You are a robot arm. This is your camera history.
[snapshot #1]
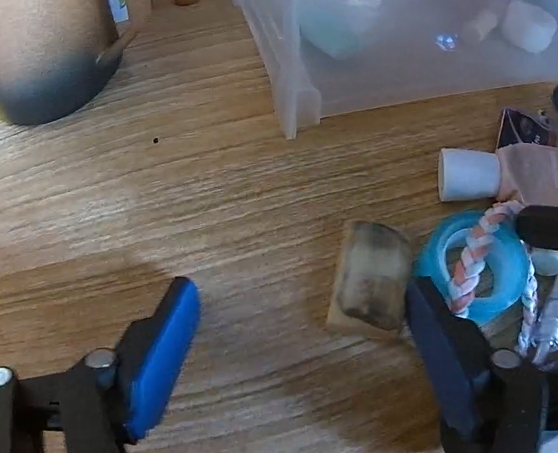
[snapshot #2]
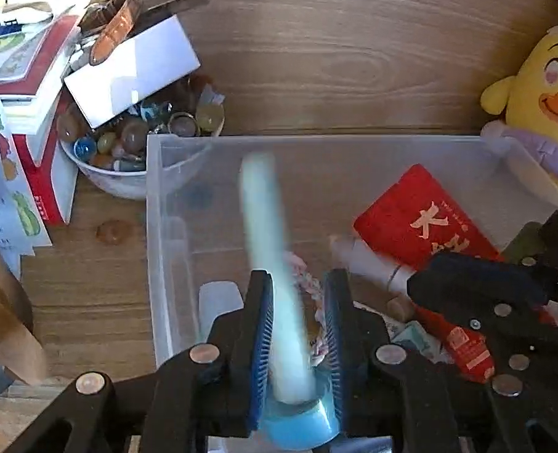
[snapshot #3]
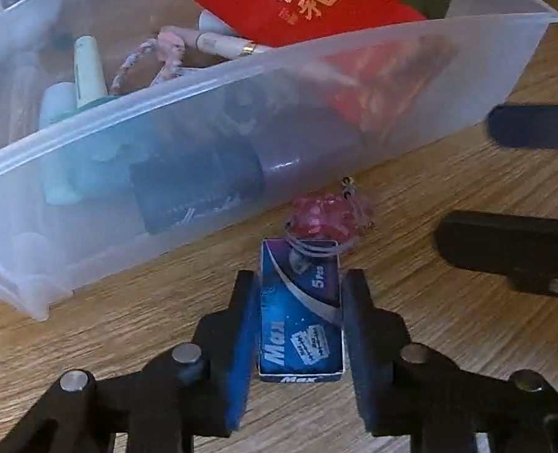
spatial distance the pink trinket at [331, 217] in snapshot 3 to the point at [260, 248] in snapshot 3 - 2.9 centimetres
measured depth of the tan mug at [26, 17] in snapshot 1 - 12.3 centimetres
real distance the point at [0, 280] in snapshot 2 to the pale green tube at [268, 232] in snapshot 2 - 12.9 centimetres
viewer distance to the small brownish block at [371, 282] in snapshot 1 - 11.9 centimetres
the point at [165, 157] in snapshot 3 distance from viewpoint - 9.5 centimetres
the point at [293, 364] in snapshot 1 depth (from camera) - 11.8 centimetres
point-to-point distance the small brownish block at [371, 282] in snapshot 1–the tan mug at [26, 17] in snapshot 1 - 18.1 centimetres
